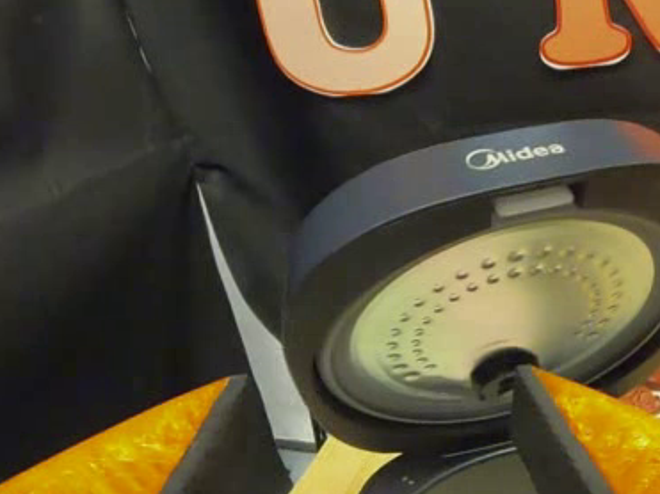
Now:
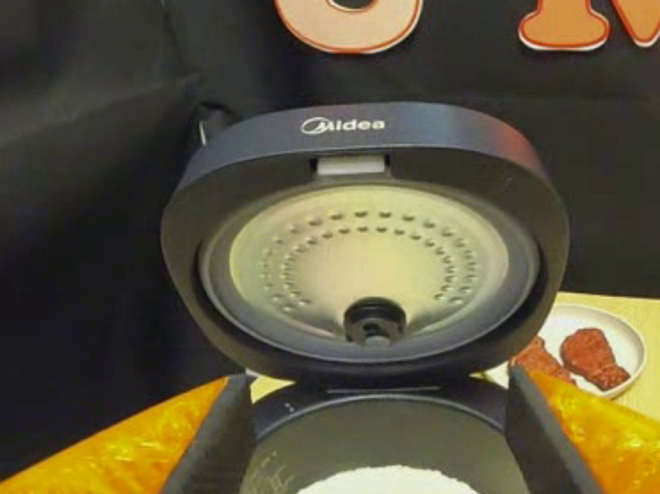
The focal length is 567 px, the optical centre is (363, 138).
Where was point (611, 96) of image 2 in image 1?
[641, 108]
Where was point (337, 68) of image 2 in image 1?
[344, 113]
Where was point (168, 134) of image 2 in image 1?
[166, 202]
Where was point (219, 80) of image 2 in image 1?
[214, 140]
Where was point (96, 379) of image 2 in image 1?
hidden
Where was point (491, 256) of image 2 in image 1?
[640, 282]
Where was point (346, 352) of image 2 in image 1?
[470, 412]
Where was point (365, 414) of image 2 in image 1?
[495, 474]
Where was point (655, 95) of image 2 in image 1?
out of view
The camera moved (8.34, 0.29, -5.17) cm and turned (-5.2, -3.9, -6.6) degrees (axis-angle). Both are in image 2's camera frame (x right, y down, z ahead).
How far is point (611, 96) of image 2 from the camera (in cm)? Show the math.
In image 1: (641, 108)
Lens distortion: too large to triangulate
Estimated depth ≈ 67.8 cm
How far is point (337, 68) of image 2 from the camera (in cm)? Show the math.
In image 1: (344, 113)
Lens distortion: too large to triangulate
Estimated depth ≈ 90.3 cm
